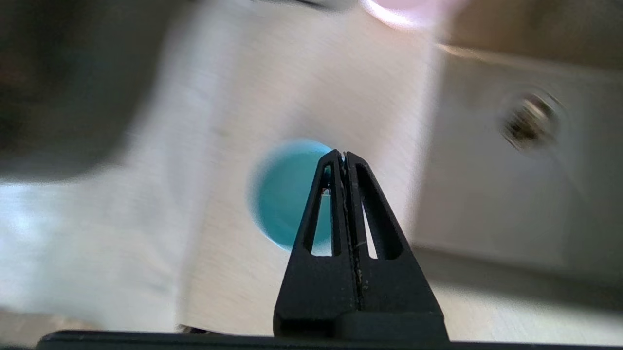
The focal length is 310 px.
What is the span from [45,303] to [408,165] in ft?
1.52

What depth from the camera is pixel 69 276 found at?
367 mm

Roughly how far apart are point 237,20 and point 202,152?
17.4 centimetres

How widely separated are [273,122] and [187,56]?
13.7cm

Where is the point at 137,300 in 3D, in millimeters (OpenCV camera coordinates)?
(-206, 147, 365)

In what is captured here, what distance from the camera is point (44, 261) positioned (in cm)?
36.8

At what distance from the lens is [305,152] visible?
1.225ft

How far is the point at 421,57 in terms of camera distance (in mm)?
395

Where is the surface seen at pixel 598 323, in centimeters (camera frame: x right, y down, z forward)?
(32.8, 17.0, 35.4)

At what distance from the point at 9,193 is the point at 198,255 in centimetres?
24.4

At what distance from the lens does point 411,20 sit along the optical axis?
385 millimetres

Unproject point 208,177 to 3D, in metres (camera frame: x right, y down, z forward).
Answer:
(-0.129, 0.002, 0.386)

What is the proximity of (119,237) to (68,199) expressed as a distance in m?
0.08

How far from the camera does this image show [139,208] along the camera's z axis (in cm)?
37.7

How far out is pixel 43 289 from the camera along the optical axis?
0.37m

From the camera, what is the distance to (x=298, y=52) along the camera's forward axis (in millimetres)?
395

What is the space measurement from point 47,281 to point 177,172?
0.20 metres

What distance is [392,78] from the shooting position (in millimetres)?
393
